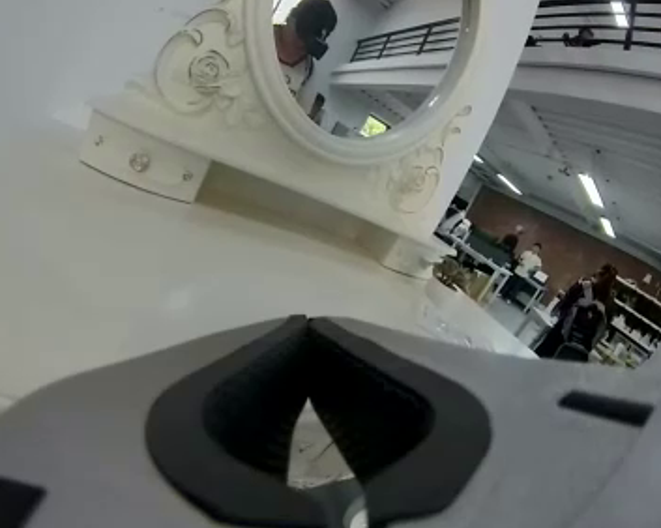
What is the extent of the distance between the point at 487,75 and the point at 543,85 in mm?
2460

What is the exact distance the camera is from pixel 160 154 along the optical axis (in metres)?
0.30

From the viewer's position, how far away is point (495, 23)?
0.47 m

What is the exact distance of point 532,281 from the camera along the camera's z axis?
490.0cm

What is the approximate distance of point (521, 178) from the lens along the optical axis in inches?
170.19

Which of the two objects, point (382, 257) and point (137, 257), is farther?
point (382, 257)

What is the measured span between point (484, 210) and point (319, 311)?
5634mm

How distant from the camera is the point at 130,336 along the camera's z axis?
174 millimetres

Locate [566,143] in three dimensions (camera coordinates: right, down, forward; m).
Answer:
(3.246, -1.399, 2.992)

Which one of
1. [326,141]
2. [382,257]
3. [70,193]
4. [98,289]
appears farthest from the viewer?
[382,257]

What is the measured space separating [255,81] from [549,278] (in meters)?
6.07

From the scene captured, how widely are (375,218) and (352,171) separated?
0.12m

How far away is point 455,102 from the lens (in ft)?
1.77

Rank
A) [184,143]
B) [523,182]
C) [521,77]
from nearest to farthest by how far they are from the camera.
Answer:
1. [184,143]
2. [521,77]
3. [523,182]

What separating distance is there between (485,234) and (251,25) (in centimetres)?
574.4

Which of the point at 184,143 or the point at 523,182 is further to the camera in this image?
the point at 523,182

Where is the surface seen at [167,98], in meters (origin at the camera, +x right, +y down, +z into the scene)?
(-0.255, -0.245, 0.340)

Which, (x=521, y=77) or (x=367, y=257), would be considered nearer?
(x=367, y=257)

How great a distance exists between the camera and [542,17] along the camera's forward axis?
78.69 inches

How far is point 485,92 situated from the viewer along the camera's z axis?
0.59 metres

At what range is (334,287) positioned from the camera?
0.41 meters

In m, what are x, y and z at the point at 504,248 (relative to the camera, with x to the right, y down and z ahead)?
(3.253, -0.159, 4.956)

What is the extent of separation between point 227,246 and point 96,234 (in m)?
0.15
